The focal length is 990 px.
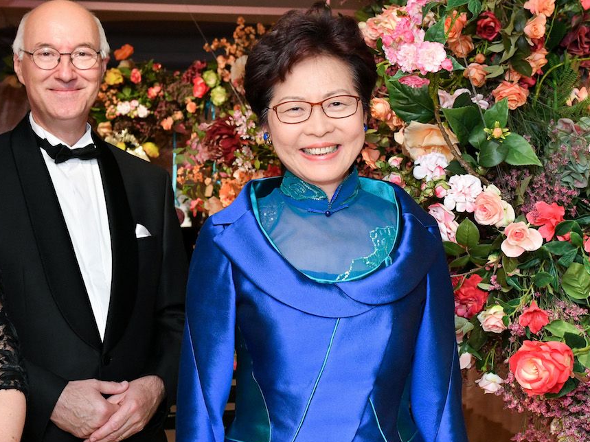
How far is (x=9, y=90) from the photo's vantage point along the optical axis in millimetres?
8578

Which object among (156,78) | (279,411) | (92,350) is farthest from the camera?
(156,78)

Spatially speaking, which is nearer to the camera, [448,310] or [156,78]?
[448,310]

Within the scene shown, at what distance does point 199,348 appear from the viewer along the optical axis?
1.68 m

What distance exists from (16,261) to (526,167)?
45.7 inches

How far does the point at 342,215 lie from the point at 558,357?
659 mm

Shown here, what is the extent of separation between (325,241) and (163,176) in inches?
30.3

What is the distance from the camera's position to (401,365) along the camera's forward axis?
5.57 feet

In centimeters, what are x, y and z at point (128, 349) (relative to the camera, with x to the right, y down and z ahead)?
(-36, 28, 218)

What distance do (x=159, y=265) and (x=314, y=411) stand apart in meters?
0.79

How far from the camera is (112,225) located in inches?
87.6

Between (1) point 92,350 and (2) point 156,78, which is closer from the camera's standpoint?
(1) point 92,350

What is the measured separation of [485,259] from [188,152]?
2428 millimetres

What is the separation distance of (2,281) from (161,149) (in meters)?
5.19

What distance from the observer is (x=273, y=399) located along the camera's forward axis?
5.41ft

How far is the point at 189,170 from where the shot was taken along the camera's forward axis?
448cm

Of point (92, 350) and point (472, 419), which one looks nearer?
point (92, 350)

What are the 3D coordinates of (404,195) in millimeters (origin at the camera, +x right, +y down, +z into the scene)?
(203, -46, 1837)

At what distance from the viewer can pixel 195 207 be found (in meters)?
4.65

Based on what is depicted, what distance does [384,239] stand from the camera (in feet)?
5.69

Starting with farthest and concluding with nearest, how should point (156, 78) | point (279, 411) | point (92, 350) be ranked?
point (156, 78)
point (92, 350)
point (279, 411)

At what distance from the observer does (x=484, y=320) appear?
2266 mm

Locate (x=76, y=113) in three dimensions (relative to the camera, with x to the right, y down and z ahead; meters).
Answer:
(-0.48, -0.24, 2.20)
